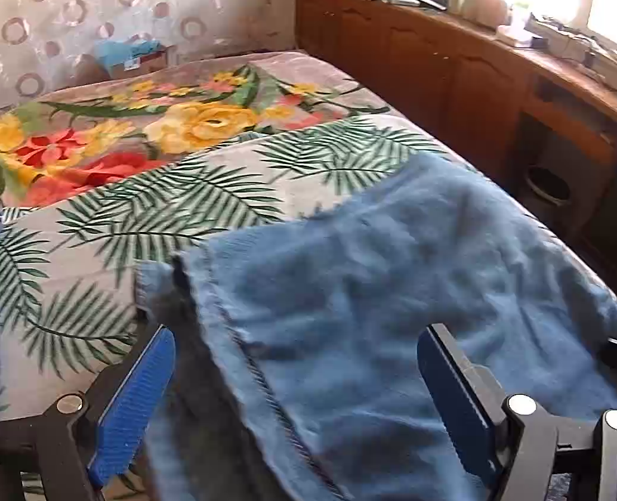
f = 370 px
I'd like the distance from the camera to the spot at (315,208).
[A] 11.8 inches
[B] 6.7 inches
[A]
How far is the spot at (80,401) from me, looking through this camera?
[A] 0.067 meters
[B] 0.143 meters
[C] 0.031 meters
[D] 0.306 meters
[A]
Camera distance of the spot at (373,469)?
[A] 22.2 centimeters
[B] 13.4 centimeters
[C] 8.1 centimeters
[B]
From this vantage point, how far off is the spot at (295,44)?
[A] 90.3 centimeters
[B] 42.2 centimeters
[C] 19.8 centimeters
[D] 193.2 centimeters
[D]
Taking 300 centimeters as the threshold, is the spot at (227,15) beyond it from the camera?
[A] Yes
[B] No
[B]
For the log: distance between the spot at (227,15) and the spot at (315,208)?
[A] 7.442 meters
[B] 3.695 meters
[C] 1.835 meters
[C]
